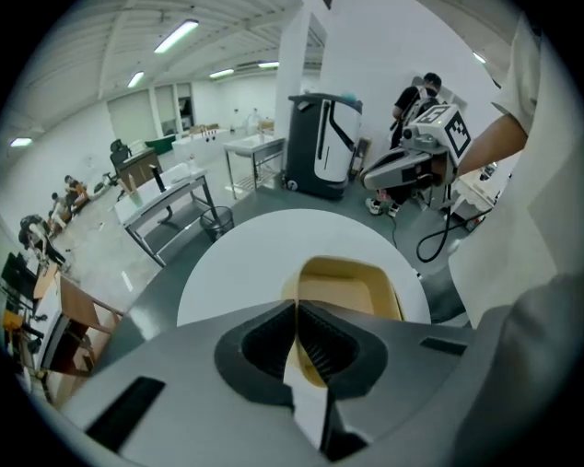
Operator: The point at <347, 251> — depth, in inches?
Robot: 12.1 inches.
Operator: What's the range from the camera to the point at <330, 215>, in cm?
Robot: 38.4 centimetres.
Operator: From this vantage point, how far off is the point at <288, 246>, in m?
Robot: 0.308 metres.
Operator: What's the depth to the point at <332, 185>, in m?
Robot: 1.467 metres.
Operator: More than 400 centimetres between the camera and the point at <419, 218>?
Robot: No.
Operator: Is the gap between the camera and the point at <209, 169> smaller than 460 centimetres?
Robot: Yes.
